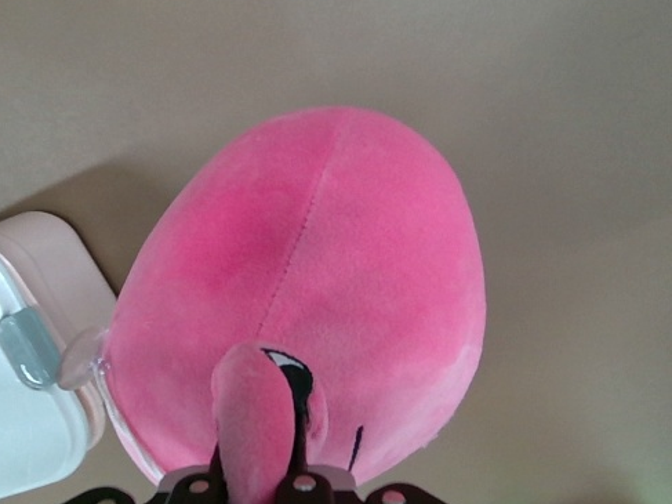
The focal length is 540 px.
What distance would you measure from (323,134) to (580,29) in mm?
330

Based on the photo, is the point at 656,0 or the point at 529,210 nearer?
the point at 656,0

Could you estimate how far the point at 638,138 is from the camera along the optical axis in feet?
1.503

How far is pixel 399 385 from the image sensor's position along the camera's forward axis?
171mm

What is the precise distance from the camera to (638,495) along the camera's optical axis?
60.5cm

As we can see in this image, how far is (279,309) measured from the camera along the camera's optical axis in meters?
0.167

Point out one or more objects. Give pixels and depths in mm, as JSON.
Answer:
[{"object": "toy", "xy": [311, 286], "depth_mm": 171}]

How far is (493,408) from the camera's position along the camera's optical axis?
579 millimetres

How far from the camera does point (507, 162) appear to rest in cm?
47.5

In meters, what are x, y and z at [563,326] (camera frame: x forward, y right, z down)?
(0.533, 0.220, 0.072)

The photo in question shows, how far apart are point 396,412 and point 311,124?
4.23 inches

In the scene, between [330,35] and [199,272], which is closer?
[199,272]

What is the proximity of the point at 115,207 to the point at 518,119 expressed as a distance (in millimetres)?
390

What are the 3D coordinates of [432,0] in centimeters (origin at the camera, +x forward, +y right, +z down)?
(42.9, 7.7, -20.1)

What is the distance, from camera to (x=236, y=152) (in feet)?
0.645

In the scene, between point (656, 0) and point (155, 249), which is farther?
point (656, 0)

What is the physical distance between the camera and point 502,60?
1.452 feet

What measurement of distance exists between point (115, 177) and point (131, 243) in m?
0.071
